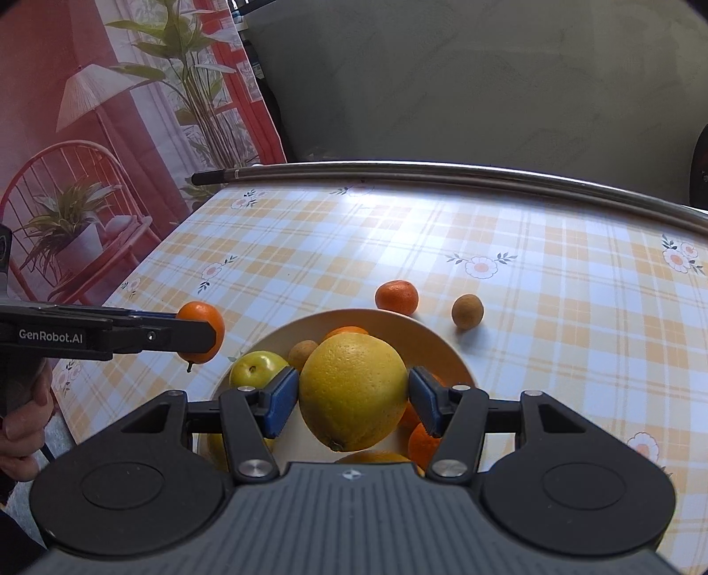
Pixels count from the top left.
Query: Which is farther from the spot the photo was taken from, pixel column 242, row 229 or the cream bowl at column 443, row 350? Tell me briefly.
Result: Farther: pixel column 242, row 229
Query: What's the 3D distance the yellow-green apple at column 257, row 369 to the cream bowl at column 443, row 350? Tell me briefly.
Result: Roughly 12.6 cm in a straight line.
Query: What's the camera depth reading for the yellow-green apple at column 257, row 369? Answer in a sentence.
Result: The depth is 21.5 cm.
